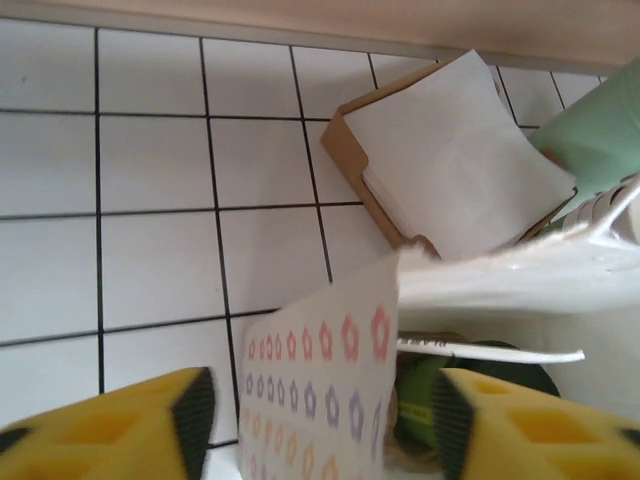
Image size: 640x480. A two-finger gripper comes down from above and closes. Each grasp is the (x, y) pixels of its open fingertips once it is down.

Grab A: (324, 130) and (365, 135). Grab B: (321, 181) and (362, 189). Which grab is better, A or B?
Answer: A

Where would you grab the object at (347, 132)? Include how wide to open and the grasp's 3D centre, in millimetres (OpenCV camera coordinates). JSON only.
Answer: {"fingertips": [[323, 122], [361, 129]], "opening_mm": 39, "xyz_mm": [24, -112, 382]}

